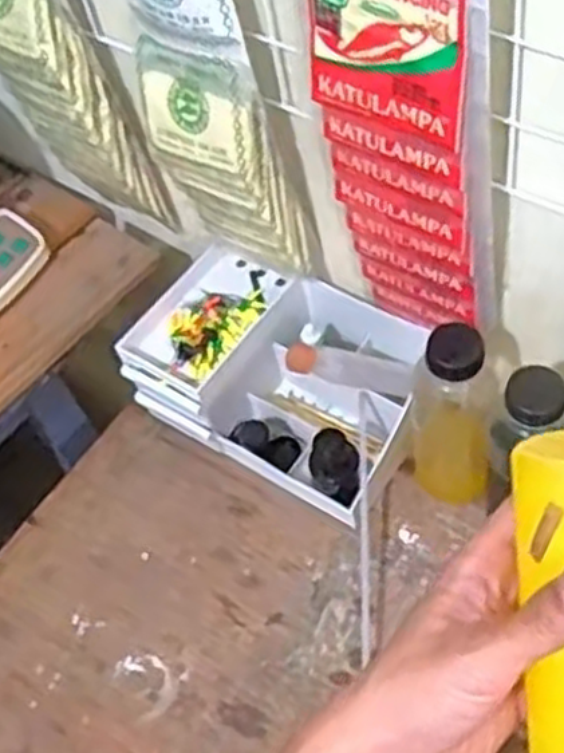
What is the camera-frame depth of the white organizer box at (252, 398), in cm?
81.8
